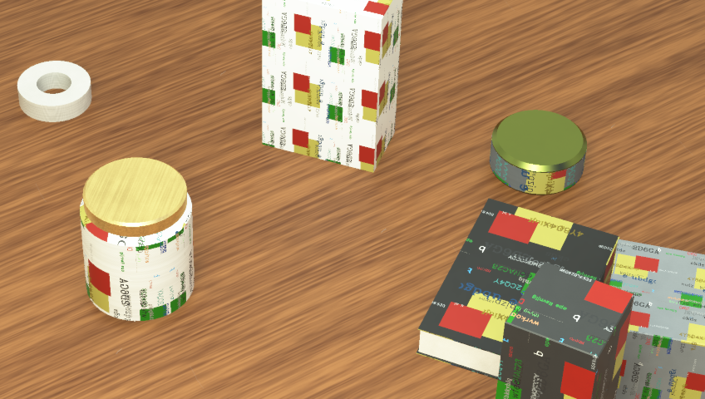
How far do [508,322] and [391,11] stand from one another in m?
0.432

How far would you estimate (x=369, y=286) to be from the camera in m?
1.588

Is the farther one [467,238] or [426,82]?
[426,82]

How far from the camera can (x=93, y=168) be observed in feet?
5.538

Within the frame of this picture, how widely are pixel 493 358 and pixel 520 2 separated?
1.682ft

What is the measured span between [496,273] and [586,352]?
32.7cm

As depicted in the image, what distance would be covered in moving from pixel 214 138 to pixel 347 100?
0.145 metres

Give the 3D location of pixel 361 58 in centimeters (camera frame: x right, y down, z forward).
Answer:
(0.7, -12.0, 161.5)

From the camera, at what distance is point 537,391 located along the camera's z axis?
128.4cm

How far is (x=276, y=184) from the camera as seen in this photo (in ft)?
5.512

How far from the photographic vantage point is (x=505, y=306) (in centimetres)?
153.5

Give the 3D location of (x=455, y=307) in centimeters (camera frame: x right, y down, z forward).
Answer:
(8.3, 8.8, 153.1)

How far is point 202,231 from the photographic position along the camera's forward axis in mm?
1631

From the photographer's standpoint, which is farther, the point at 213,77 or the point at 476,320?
the point at 213,77

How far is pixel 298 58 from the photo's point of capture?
1639 millimetres

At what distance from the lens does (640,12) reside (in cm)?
189.0

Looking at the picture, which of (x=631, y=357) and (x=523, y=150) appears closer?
(x=631, y=357)
